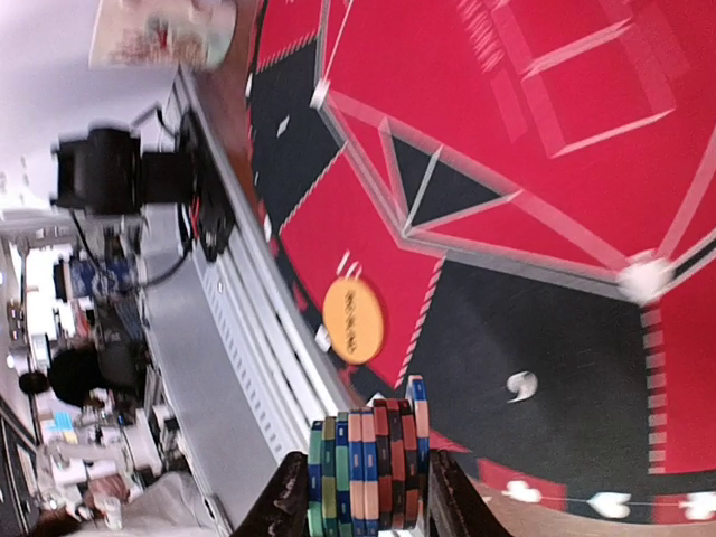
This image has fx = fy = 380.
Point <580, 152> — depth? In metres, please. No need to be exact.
0.12 metres

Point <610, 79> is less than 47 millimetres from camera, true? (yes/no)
no

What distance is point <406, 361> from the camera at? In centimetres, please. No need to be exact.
19 centimetres

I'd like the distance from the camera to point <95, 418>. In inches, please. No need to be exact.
110 inches

